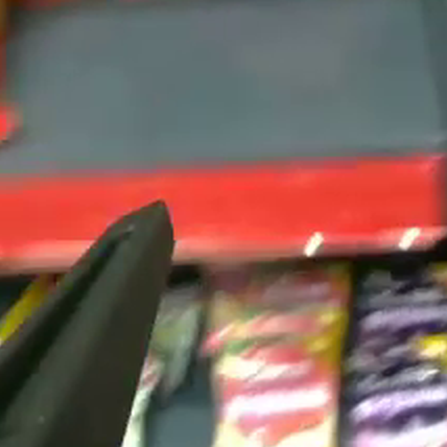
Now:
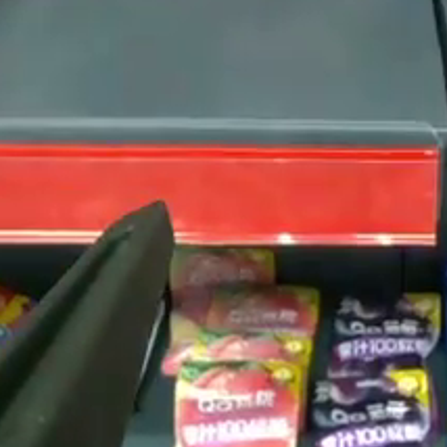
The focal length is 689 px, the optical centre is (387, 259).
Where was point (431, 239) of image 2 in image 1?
[442, 230]
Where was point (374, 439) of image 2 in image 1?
[406, 402]
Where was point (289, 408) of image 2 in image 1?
[325, 377]
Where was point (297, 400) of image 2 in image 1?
[333, 368]
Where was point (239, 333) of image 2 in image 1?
[275, 309]
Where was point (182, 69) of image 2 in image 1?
[214, 93]
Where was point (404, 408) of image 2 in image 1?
[432, 372]
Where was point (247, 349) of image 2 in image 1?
[284, 324]
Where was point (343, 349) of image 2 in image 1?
[374, 319]
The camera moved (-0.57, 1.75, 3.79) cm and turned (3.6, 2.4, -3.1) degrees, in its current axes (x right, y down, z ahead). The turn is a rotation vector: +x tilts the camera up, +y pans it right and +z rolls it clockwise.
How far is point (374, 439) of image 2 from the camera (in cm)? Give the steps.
Same point in image 1: (406, 402)
Lens distortion: small
With the camera's turn undone = (406, 402) rotated by (-3.6, -2.4, 3.1) degrees = (368, 448)
Disparity in y = 448 - 439 = 9 px, too small to triangulate
Estimated depth ~ 59.2 cm
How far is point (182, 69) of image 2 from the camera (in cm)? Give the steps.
Same point in image 1: (214, 93)
Lens distortion: small
With the camera's turn undone = (214, 93) rotated by (-3.6, -2.4, 3.1) degrees = (194, 127)
Disparity in y = 127 - 69 = 58 px
Pixels from centre = 127 - 259 = -132 px
Depth = (focal length * move down - pixels from centre * move ahead) / disparity = (689 * 1.75 - (-132) * 3.79) / 58 = (1205.75 - (-500.28)) / 58 = 1706.03 / 58 = 29.4 cm
